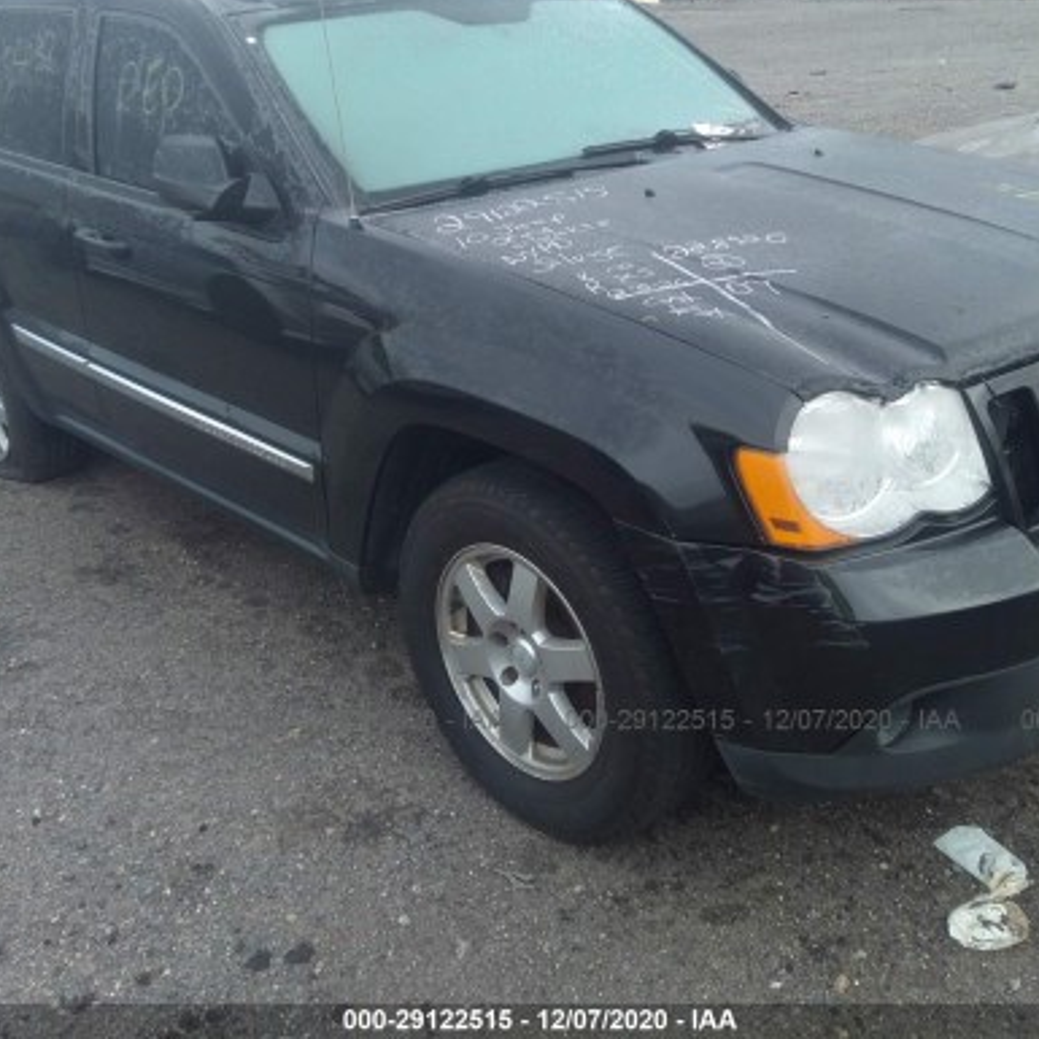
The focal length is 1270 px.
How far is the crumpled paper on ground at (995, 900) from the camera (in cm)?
258.4
